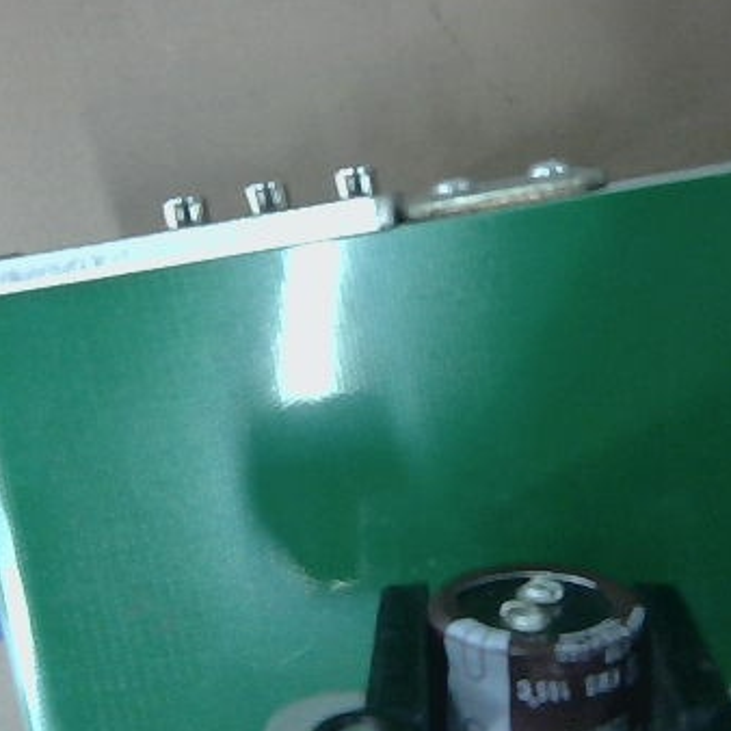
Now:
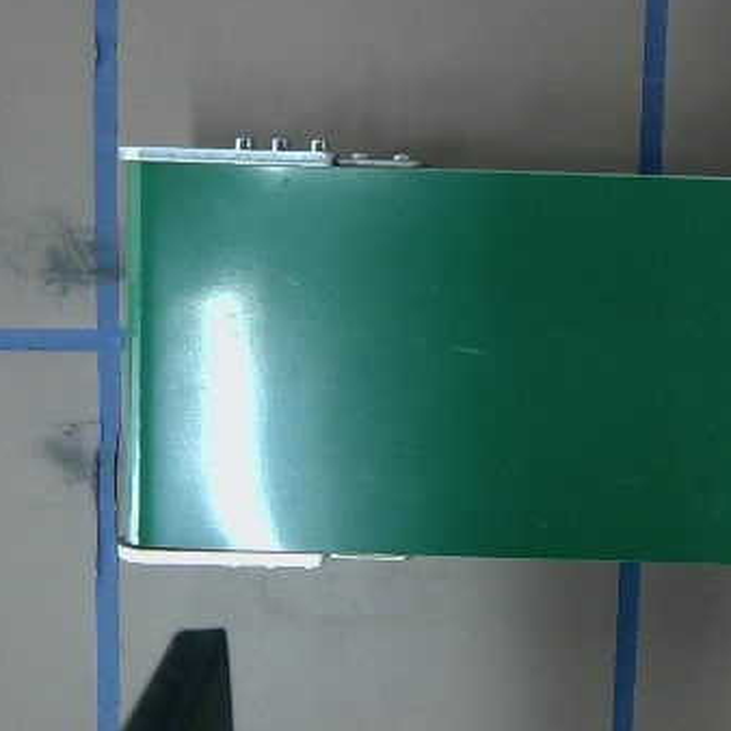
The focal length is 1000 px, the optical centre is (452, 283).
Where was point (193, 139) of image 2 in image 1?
[110, 216]
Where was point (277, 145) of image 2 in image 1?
[260, 202]
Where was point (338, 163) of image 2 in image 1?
[399, 215]
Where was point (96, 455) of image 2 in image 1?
out of view
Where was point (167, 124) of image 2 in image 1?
[58, 194]
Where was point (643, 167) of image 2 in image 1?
out of view
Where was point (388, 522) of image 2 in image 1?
out of view
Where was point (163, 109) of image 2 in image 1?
[44, 164]
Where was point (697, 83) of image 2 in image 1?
out of view
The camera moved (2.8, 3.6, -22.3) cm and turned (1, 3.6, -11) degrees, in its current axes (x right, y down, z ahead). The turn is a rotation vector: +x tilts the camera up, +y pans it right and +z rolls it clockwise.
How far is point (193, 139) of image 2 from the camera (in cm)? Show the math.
Same point in image 1: (110, 216)
Lens distortion: small
With the camera's turn undone = (110, 216) rotated by (-1, -3.6, 11) degrees = (57, 161)
Shift in x = 57 - 193 = -136 px
Pixels from centre = 57 - 452 = -395 px
Depth = (focal length × move right - pixels from centre × move ahead) / shift = (1000 × 2.8 - (-395) × (-22.3)) / (-136) = (2800 - 8808.5) / (-136) = -6008.5 / (-136) = 44.2 cm
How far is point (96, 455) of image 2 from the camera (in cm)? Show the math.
Same point in image 1: out of view, so can't triangulate
Depth ≈ 45.8 cm
